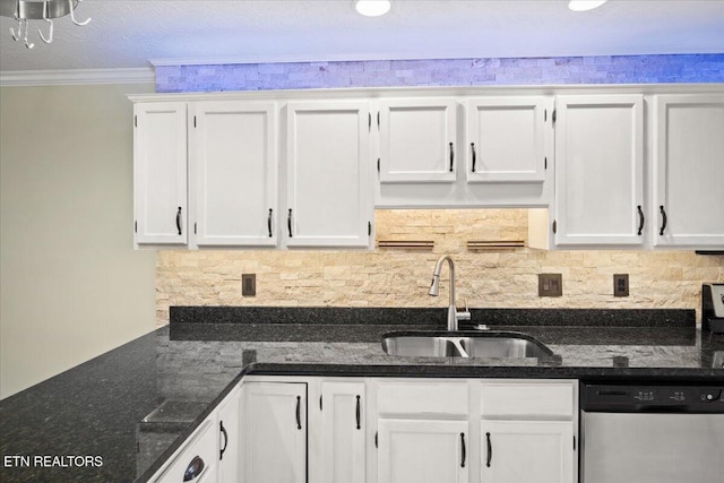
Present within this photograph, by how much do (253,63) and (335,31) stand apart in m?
0.59

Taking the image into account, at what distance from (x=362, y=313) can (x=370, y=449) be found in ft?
2.65

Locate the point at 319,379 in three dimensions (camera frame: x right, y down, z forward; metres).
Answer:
(-0.17, 0.56, 1.85)

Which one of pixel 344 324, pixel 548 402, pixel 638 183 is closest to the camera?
pixel 548 402

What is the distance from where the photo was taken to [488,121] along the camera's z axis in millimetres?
2166

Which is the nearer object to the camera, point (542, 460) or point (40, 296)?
point (542, 460)

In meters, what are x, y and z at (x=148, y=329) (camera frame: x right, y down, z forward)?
(-1.24, 0.51, 2.64)

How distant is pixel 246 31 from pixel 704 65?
242 centimetres

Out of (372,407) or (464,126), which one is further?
(464,126)

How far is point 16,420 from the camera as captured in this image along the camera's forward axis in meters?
1.25

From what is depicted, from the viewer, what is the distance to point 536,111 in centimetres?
216

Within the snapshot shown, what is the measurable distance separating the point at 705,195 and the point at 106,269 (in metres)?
3.17

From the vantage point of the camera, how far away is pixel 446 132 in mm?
2172

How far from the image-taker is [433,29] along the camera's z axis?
86.2 inches

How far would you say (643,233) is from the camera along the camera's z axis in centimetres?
214

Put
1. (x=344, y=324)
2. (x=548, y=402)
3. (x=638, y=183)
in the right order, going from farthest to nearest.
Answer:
(x=344, y=324) > (x=638, y=183) > (x=548, y=402)

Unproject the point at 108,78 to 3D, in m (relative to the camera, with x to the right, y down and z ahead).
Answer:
(-1.47, -0.94, 2.63)

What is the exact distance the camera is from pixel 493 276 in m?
2.50

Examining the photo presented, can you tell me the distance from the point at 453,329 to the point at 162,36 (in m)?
2.07

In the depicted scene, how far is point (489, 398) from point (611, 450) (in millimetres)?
494

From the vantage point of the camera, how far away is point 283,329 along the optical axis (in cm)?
241

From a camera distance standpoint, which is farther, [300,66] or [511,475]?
[300,66]

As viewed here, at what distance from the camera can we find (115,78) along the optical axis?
8.64 feet
